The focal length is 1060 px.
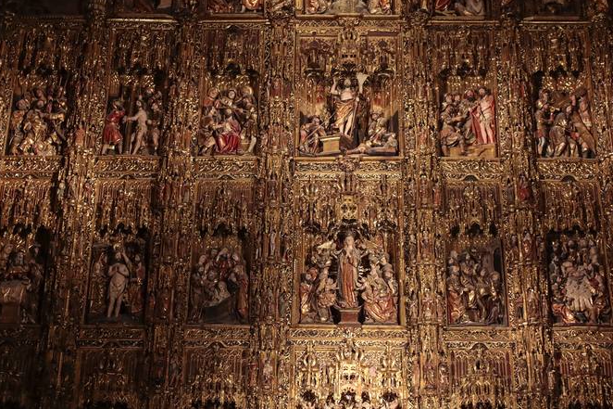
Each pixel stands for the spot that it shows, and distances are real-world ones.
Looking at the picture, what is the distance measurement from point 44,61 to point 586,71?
276 inches

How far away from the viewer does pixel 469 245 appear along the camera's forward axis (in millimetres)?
12873

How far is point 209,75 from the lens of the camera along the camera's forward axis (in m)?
13.8

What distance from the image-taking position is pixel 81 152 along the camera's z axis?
1318 cm

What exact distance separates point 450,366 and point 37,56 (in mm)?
6576

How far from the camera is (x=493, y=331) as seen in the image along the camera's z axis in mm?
12297

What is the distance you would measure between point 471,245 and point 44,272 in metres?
5.17

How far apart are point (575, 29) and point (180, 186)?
556 centimetres

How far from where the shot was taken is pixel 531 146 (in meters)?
13.2

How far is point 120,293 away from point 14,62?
134 inches

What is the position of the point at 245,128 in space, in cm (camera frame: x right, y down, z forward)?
(-77, -97, 1359)

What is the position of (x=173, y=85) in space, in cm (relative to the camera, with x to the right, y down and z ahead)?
(-170, -152, 1368)

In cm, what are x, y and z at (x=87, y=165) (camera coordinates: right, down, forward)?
(-270, -48, 1316)

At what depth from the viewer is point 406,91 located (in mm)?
13609

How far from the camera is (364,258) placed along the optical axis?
12.8 metres

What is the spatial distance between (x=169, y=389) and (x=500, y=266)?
419cm

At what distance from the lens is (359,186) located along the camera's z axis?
1315 cm

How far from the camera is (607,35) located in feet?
45.0
